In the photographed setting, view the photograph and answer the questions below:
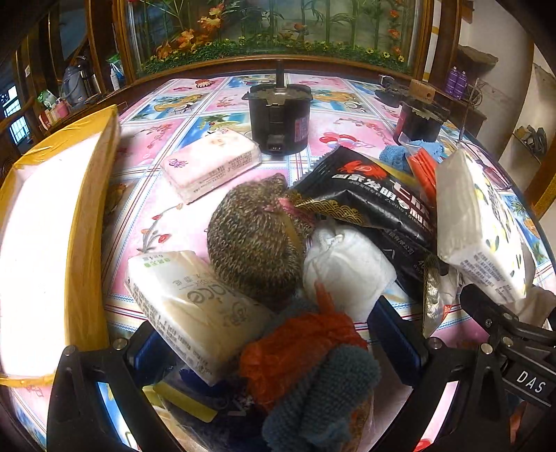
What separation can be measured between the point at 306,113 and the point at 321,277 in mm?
154

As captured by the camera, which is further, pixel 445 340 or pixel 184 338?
pixel 445 340

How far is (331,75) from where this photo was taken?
1.527 ft

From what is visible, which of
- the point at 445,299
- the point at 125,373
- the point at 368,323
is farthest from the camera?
the point at 368,323

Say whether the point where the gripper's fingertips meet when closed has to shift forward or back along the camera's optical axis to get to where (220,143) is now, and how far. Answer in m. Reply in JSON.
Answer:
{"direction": "forward", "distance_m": 0.039}

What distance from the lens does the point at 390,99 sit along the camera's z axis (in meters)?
0.33

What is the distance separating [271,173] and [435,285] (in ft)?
0.50

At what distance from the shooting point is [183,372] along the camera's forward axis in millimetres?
79

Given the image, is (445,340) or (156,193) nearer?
(445,340)

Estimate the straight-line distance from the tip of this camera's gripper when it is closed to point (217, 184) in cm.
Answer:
9.8

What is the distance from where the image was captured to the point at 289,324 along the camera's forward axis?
0.07 meters

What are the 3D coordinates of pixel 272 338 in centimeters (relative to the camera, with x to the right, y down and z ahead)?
(-0.2, 3.7, 6.9)

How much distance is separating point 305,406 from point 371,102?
18.08 inches

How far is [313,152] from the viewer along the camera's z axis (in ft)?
0.67

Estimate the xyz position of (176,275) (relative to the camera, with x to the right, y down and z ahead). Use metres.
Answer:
(-0.043, 0.018, 0.083)

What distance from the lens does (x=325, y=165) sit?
0.12 meters

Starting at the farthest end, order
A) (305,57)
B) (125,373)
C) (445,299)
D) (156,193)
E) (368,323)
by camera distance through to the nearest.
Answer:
(305,57) → (156,193) → (368,323) → (445,299) → (125,373)

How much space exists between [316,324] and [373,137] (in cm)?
25.0

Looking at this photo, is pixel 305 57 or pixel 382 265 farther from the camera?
pixel 305 57

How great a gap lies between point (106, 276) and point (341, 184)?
0.558 feet

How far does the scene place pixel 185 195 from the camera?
154 mm

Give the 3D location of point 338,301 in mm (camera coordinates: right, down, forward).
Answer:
(29, 32, 94)

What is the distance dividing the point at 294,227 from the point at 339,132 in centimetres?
18.8

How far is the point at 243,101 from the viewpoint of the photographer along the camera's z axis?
1.018 feet

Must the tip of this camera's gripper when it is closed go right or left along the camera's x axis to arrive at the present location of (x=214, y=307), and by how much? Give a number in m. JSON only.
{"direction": "left", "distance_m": 0.025}

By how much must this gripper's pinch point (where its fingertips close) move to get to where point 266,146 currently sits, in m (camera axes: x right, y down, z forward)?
(-0.011, -0.117, 0.058)

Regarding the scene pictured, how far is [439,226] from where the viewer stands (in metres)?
0.08
